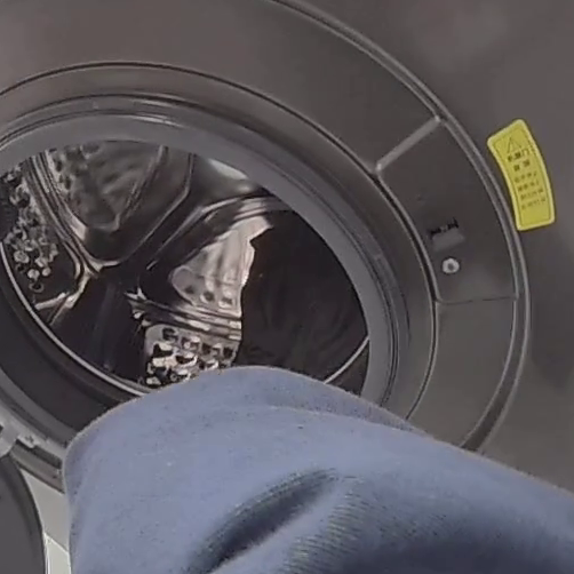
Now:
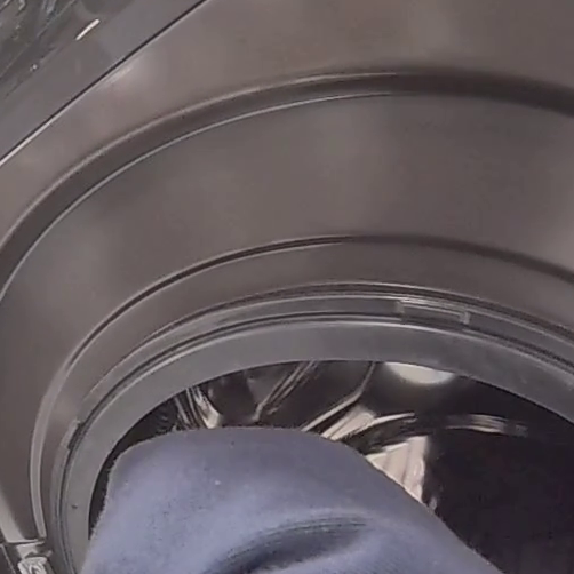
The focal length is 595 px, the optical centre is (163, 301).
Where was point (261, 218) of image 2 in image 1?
[12, 65]
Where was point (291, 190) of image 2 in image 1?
[24, 45]
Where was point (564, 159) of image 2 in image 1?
[166, 3]
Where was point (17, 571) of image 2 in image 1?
out of view
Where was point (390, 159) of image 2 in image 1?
[72, 18]
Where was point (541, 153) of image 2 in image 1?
[152, 2]
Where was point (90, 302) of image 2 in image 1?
out of view
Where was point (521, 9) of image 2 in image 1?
out of view
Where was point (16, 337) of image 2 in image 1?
out of view
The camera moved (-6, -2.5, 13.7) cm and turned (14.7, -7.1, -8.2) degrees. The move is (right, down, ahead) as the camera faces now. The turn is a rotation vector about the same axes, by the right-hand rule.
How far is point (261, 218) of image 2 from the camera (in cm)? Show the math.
Match in image 1: (12, 65)
Lens distortion: too large to triangulate
Estimated depth ≈ 19.4 cm
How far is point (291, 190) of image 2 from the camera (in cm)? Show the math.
Match in image 1: (24, 45)
Lens distortion: too large to triangulate
Estimated depth ≈ 18.5 cm
